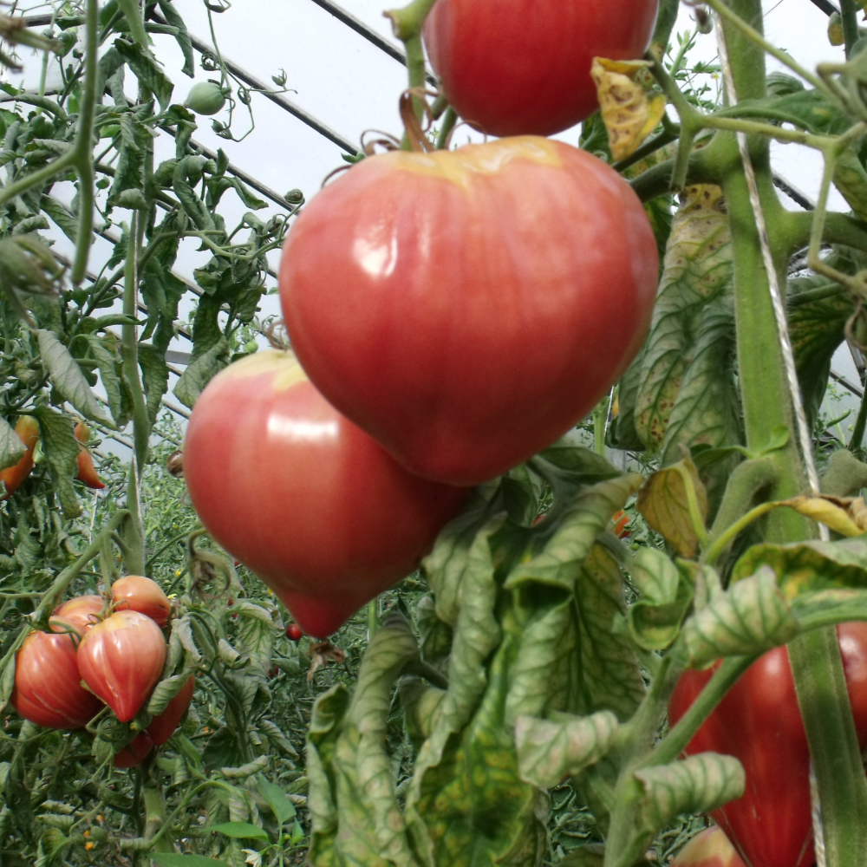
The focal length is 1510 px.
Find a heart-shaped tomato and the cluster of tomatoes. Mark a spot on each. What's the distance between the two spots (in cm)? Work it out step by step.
Heart-shaped tomato: pixel (122, 661), depth ≈ 107.7 cm
Cluster of tomatoes: pixel (101, 665), depth ≈ 107.8 cm
Offset across the image ≈ 1.6 cm
Depth offset = 107.8 - 107.7 = 0.1 cm
Distance = √(offset across the image² + depth offset²) = √(1.6² + 0.1²) = 1.6 cm
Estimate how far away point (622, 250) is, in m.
0.603
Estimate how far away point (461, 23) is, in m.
0.673
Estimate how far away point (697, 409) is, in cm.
74.3
